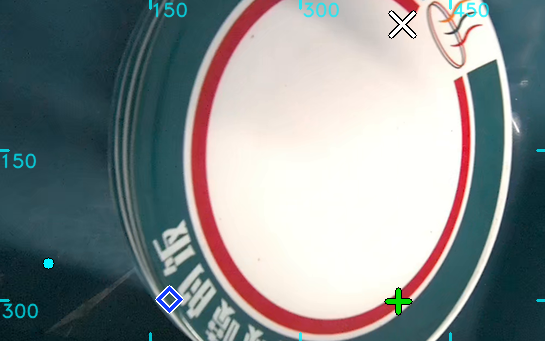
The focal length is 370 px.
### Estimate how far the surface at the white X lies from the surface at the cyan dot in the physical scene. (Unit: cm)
16.2

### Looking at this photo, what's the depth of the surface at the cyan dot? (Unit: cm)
14.3

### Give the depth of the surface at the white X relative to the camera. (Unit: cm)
15.8

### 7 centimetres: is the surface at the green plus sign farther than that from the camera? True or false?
True

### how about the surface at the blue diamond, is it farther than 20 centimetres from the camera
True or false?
False

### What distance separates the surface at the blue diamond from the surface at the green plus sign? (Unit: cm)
10.6

